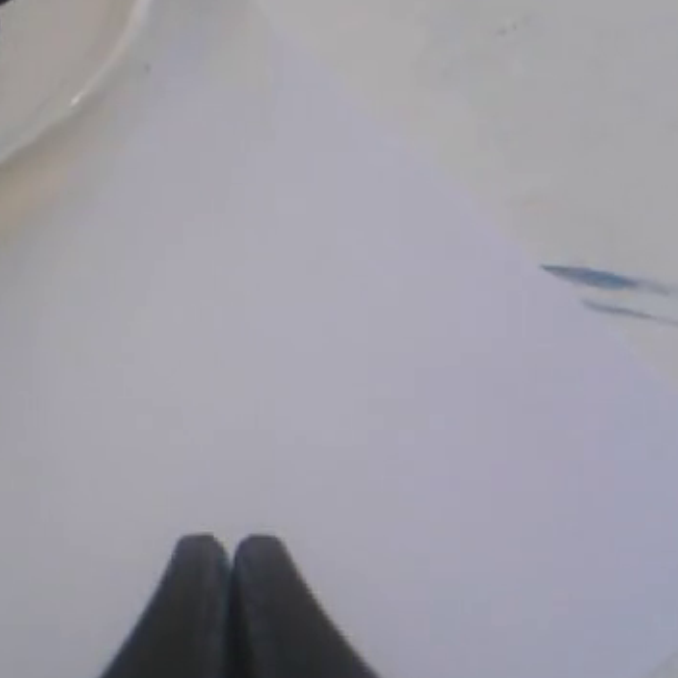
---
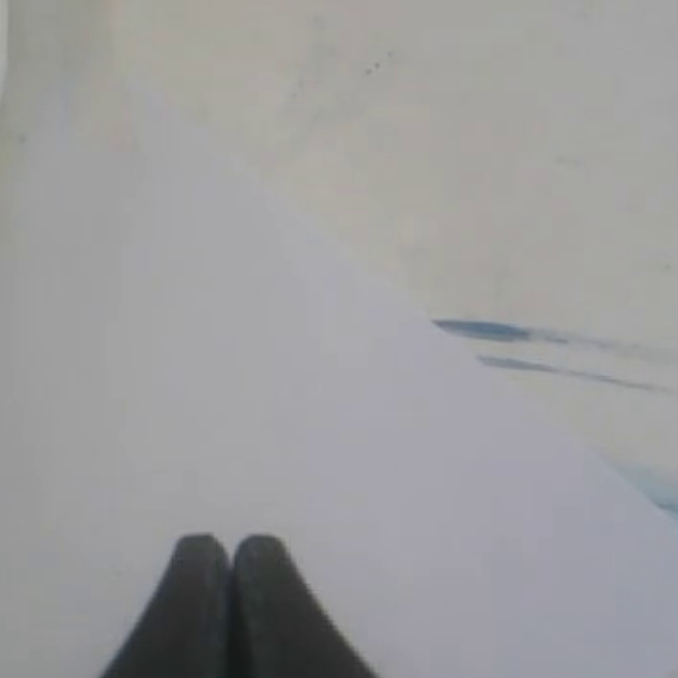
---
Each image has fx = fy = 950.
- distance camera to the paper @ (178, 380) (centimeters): 23.3
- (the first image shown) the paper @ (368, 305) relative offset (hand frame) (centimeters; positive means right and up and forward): +4.0, +0.2, +12.7
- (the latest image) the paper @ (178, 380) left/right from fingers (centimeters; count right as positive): -0.8
